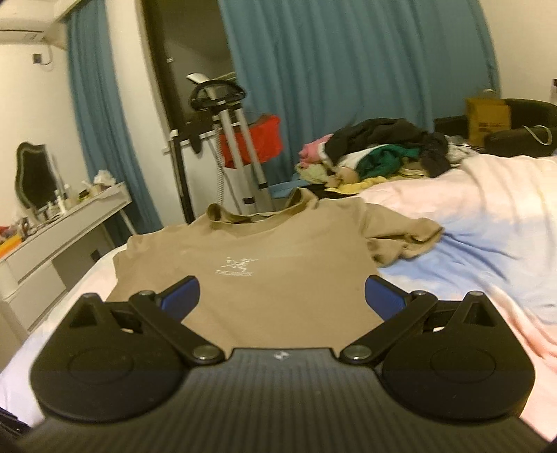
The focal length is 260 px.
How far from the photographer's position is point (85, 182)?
1.387 m

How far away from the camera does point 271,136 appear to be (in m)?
1.111

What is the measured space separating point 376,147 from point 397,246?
30.90 inches

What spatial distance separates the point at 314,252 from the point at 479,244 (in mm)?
250

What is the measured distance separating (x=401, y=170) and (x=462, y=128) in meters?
0.680

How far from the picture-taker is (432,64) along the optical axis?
1.152m

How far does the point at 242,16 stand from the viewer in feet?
3.746

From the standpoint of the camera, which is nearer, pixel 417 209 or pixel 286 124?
pixel 417 209

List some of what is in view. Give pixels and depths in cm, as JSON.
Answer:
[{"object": "pastel bedspread", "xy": [487, 244], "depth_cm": 28.5}]

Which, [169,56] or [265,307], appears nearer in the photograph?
[265,307]

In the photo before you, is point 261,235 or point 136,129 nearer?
point 261,235

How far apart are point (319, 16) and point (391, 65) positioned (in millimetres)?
497

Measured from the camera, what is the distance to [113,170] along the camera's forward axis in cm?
154.8

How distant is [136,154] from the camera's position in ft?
5.310

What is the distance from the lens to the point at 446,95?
3.981ft

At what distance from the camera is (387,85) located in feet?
4.124

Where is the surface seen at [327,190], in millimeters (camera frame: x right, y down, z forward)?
(183, -108, 1054)

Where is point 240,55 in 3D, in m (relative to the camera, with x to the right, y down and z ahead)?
(-0.233, -0.889, 1.211)
